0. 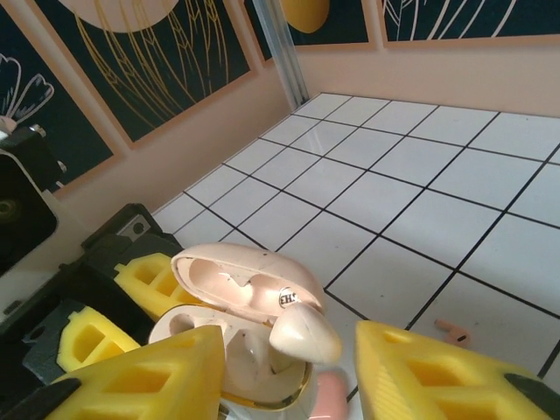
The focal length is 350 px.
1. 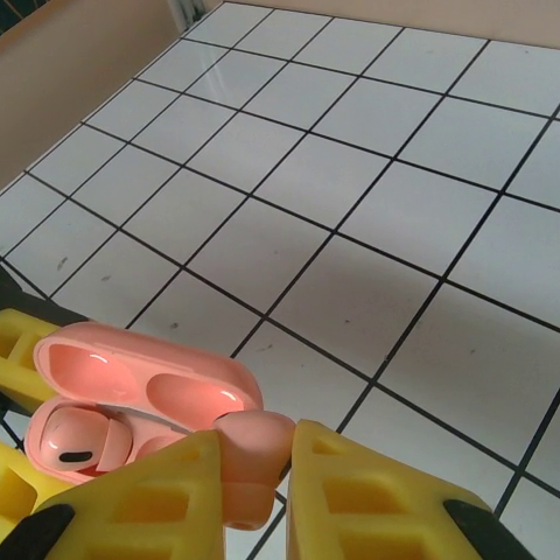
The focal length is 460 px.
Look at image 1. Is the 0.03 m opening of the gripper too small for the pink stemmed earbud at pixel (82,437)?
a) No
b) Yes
a) No
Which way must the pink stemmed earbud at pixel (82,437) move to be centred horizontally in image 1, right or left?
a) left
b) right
b) right
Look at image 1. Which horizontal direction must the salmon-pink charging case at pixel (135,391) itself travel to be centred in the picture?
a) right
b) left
a) right
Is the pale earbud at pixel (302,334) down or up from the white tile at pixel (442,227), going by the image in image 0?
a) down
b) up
a) down
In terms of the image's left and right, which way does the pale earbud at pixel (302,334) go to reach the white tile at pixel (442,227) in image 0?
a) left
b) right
b) right
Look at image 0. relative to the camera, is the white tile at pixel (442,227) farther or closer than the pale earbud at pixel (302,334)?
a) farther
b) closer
a) farther
